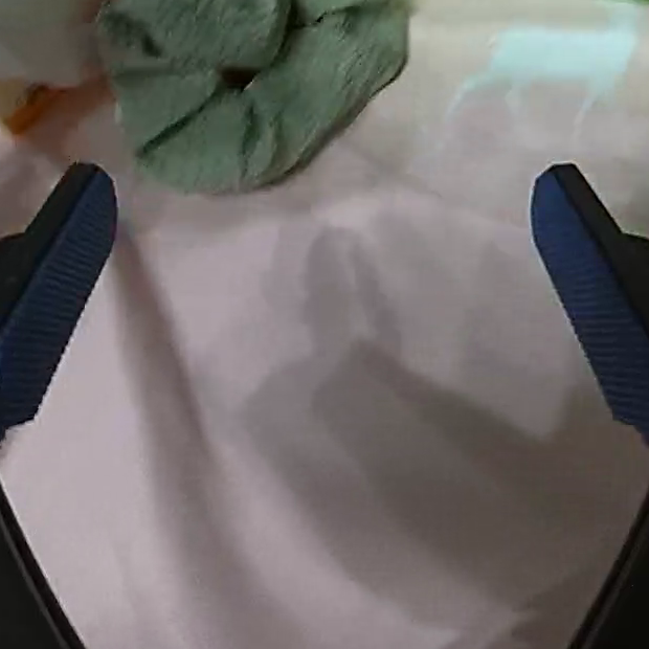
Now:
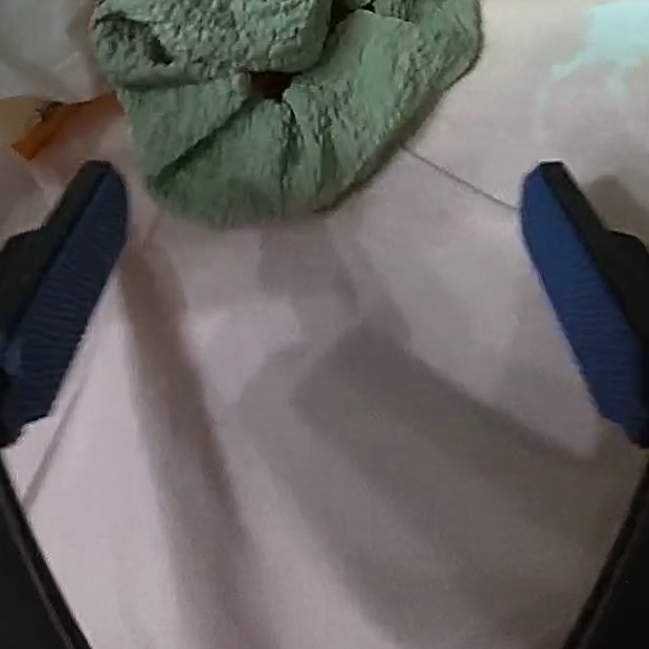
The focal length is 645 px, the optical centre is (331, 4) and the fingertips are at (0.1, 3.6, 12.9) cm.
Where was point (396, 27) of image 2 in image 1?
[338, 40]
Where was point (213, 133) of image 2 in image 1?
[189, 115]
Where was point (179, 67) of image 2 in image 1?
[167, 61]
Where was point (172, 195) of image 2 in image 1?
[152, 164]
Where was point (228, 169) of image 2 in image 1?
[199, 145]
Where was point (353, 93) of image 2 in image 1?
[301, 91]
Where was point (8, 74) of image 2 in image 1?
[6, 57]
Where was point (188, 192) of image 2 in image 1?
[166, 162]
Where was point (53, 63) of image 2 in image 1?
[46, 52]
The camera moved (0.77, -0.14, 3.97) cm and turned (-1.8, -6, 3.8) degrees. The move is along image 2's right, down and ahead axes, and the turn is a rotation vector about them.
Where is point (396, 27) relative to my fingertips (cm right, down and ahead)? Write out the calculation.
Same point in image 1: (338, 40)
Lens distortion: small
With the camera's turn undone = (338, 40) rotated by (1.8, 6, -3.8) degrees = (408, 17)
Parallax in x = 408 − 396 = 12 px
Pixels from centre = 408 − 331 = 77 px
Depth = (focal length × move right − pixels from centre × move ahead) ÷ parallax = (645 × 0.77 − 77 × 3.97) ÷ 12 = (496.65 − 305.69) ÷ 12 = 190.96 ÷ 12 = 15.9 cm
Right of the camera = (x − centre x) × depth ÷ focal length = (396 − 331) × 15.9 ÷ 645 = 1.6 cm
Down from the camera = (y − centre y) × depth ÷ focal length = (27 − 4) × 15.9 ÷ 645 = 0.6 cm
Offset = (right, down, depth) − fingertips = (1.6, 0.6, 15.9) − (0.1, 3.6, 12.9) = (1.5, -3.0, 3.0) cm
Between the fingers? no
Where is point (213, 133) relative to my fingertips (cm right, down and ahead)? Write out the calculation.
Same point in image 1: (189, 115)
Lens distortion: small
With the camera's turn undone = (189, 115) rotated by (1.8, 6, -3.8) degrees = (266, 99)
Parallax in x = 266 − 213 = 53 px
Pixels from centre = 266 − 331 = -65 px
Depth = (focal length × move right − pixels from centre × move ahead) ÷ parallax = (645 × 0.77 − (-65) × 3.97) ÷ 53 = (496.65 − (-258.05)) ÷ 53 = 754.7 ÷ 53 = 14.2 cm
Right of the camera = (x − centre x) × depth ÷ focal length = (213 − 331) × 14.2 ÷ 645 = -2.6 cm
Down from the camera = (y − centre y) × depth ÷ focal length = (133 − 4) × 14.2 ÷ 645 = 2.8 cm
Offset = (right, down, depth) − fingertips = (-2.6, 2.8, 14.2) − (0.1, 3.6, 12.9) = (-2.7, -0.8, 1.3) cm
Between the fingers? maybe
